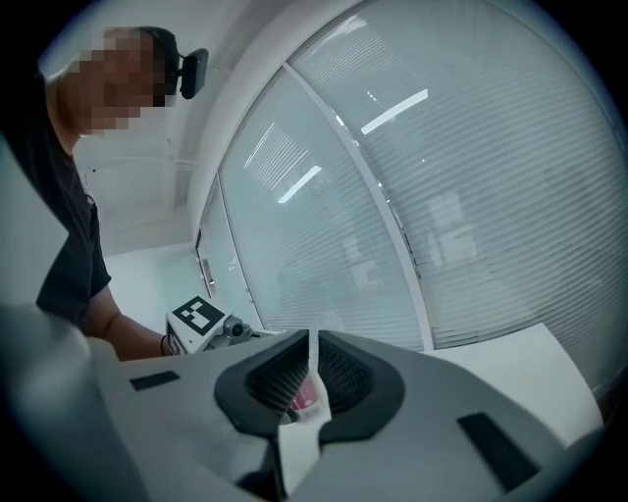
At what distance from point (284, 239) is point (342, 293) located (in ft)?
1.24

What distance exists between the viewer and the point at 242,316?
124.8 centimetres

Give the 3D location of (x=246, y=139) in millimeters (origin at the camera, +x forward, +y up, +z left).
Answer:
(819, 772, 460)

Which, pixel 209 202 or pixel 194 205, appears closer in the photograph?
pixel 209 202

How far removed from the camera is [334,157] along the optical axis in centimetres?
49.1

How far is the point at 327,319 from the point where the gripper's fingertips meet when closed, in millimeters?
586

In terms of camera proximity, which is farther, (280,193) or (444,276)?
(280,193)

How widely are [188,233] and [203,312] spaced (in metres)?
3.19

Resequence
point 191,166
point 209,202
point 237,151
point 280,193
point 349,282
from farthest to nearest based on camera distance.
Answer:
point 191,166
point 209,202
point 237,151
point 280,193
point 349,282

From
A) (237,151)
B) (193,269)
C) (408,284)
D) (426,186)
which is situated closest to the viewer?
(426,186)

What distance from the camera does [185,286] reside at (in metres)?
2.05

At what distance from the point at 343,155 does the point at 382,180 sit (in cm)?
17.0

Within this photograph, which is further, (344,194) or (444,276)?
(344,194)

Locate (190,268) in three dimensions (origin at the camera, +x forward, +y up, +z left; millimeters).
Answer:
(2188, -276, 2191)

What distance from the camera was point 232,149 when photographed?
965 millimetres

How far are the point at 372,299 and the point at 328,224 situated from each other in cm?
32.1

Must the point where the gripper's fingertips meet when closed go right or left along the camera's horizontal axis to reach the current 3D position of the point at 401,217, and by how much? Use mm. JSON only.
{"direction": "right", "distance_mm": 269}

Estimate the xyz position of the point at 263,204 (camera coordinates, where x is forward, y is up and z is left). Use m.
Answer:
(0.784, 0.270, 0.284)

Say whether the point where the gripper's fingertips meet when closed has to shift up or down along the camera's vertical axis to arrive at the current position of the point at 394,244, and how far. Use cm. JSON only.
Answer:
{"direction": "up", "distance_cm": 7.7}

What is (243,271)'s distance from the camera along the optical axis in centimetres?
105.7

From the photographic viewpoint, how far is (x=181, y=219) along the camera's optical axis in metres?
2.34

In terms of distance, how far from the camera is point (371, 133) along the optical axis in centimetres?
39.8

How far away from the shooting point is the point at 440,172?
30.8 cm

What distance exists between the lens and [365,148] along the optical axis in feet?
1.38

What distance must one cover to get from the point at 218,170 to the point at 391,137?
143.2 centimetres

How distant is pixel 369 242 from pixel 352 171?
0.25 meters

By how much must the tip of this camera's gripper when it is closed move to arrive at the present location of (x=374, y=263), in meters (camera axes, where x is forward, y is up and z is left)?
(0.366, 0.018, -0.206)
